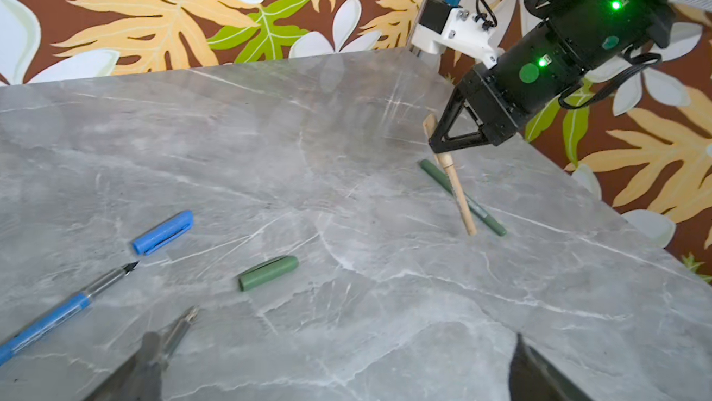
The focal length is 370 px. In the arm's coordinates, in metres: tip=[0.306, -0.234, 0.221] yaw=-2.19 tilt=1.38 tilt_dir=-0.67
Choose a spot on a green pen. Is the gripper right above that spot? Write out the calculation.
Green pen: at (493, 225)
Where the gripper would land: below the image
Error right in the image ≈ 0.263 m
Error up in the image ≈ 0.279 m
Image right, in the arm's axes = (cos(yaw), sin(yaw)) = (cos(-2.19), sin(-2.19)) = (-0.580, -0.814)
Image up, in the arm's axes = (-sin(yaw), cos(yaw)) = (0.814, -0.580)
Move = error right · image right + error up · image up = 0.263 · (-0.580, -0.814) + 0.279 · (0.814, -0.580) = (0.075, -0.376) m
Goal = tip + move = (0.306, -0.234) + (0.075, -0.376) = (0.381, -0.610) m
Length of the move = √(0.075² + (-0.376)²) = 0.383 m
Lined up (within 0.02 m)? 0.383 ≥ 0.02, so no
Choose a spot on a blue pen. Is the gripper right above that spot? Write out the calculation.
Blue pen: at (77, 302)
Where the gripper would land: below the image
Error right in the image ≈ -0.151 m
Error up in the image ≈ 0.114 m
Image right, in the arm's axes = (cos(yaw), sin(yaw)) = (cos(-2.19), sin(-2.19)) = (-0.580, -0.814)
Image up, in the arm's axes = (-sin(yaw), cos(yaw)) = (0.814, -0.580)
Move = error right · image right + error up · image up = -0.151 · (-0.580, -0.814) + 0.114 · (0.814, -0.580) = (0.180, 0.057) m
Goal = tip + move = (0.306, -0.234) + (0.180, 0.057) = (0.486, -0.177) m
Length of the move = √(0.180² + 0.057²) = 0.189 m
Lined up (within 0.02 m)? 0.189 ≥ 0.02, so no
